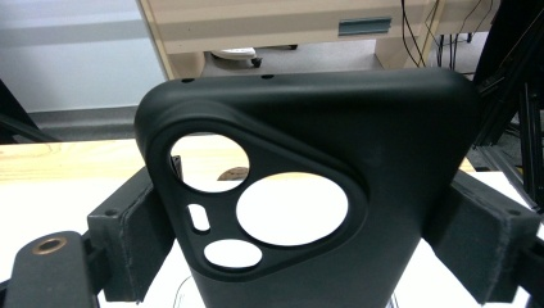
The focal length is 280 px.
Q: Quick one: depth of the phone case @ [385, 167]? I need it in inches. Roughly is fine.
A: 3 inches.
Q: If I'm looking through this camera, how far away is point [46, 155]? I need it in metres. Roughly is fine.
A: 0.36 metres.
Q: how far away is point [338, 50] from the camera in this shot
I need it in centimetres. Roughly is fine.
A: 189 centimetres.
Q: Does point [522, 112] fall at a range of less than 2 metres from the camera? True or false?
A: True.
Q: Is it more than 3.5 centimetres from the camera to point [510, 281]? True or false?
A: True.
